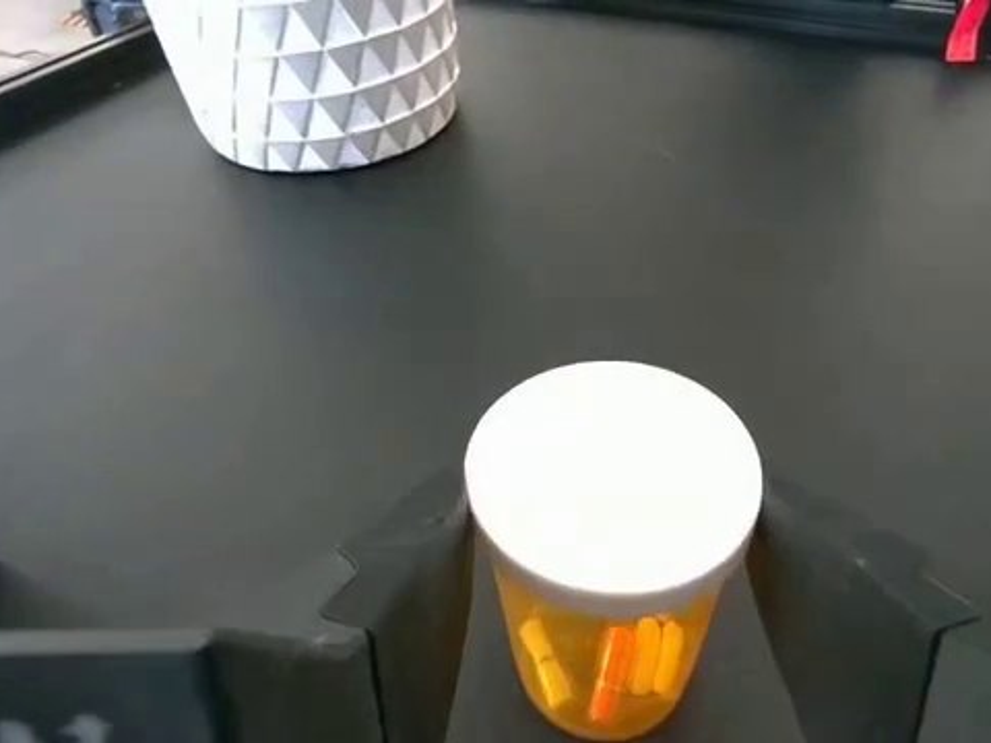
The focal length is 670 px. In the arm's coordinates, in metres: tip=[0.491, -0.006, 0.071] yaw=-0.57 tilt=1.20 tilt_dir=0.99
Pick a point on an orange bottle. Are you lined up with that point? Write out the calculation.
Orange bottle: pixel (610, 541)
Where the gripper would land if it went straight down: (610, 494)
Offset right in the picture ≈ -0.002 m
Offset up in the picture ≈ -0.018 m
Picture right, in the arm's axes = (cos(yaw), sin(yaw)) = (cos(-0.57), sin(-0.57)) = (0.842, -0.540)
Picture up, in the arm's axes = (-sin(yaw), cos(yaw)) = (0.540, 0.842)
Move = offset right × picture right + offset up × picture up = -0.002 × (0.842, -0.540) + (-0.018) × (0.540, 0.842) = (-0.011, -0.014) m
New position = tip + move = (0.491, -0.006) + (-0.011, -0.014) = (0.480, -0.020) m
Length of the move = √((-0.011)² + (-0.014)²) = 0.018 m
Lined up (within 0.02 m)? 0.018 < 0.02, so yes
